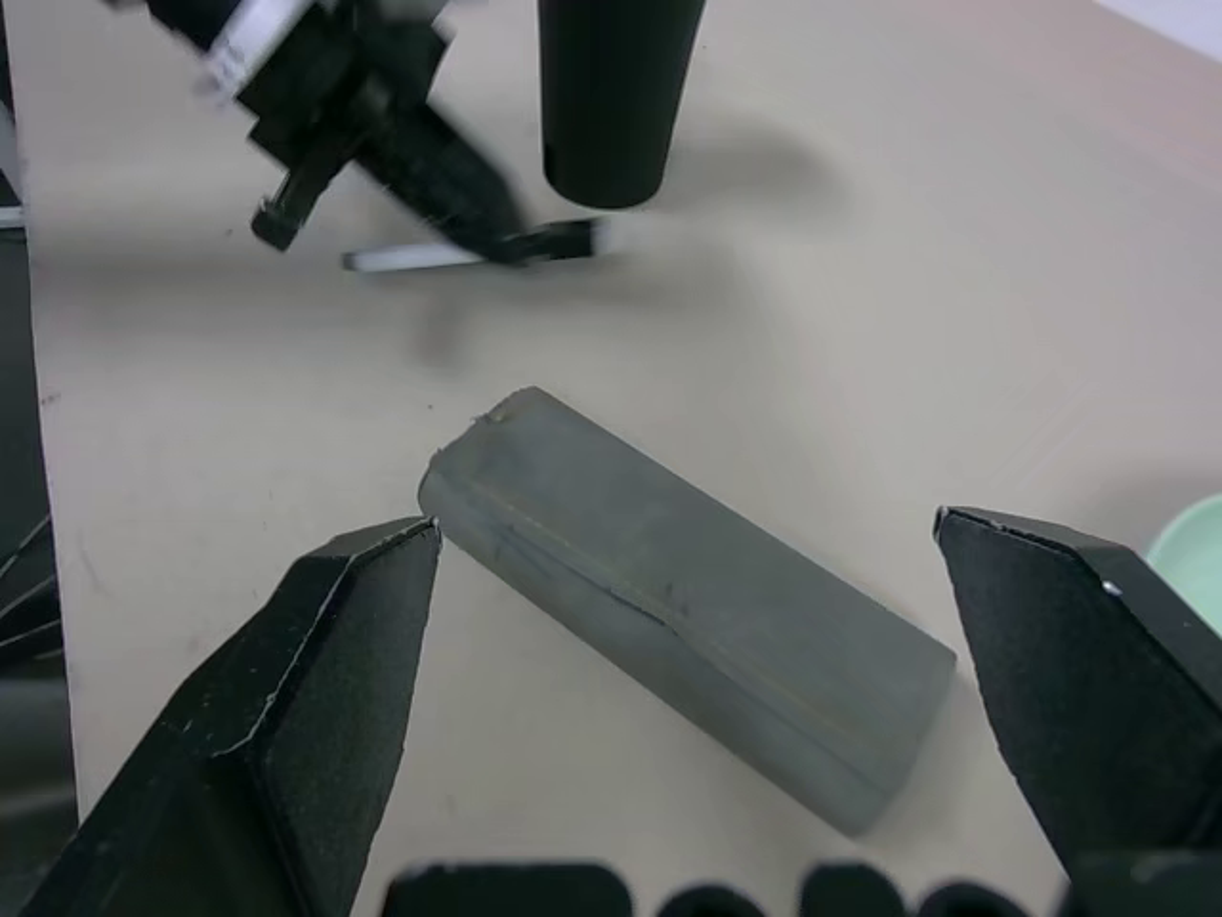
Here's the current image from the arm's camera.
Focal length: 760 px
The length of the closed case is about 0.16 meters.
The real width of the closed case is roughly 0.06 meters.
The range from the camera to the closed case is 0.21 meters.
